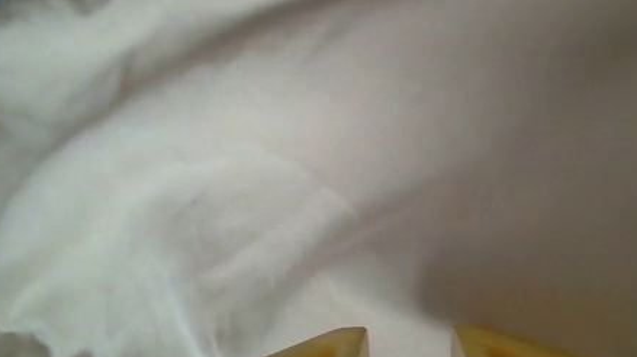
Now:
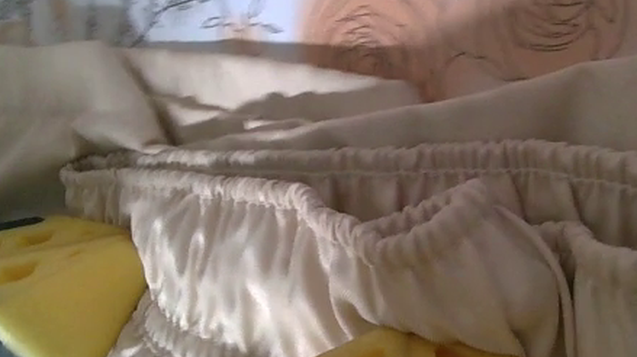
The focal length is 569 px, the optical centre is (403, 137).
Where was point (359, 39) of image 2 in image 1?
out of view
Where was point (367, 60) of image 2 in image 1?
out of view
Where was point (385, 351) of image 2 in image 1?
on the gripper
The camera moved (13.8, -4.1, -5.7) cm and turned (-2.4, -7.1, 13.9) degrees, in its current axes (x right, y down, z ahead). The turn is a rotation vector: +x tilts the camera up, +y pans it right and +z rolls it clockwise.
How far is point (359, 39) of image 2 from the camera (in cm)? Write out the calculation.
Same point in image 1: out of view, so can't triangulate
Depth ~ 12.1 cm
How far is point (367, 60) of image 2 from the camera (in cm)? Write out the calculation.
Same point in image 1: out of view, so can't triangulate
Depth ~ 12.0 cm
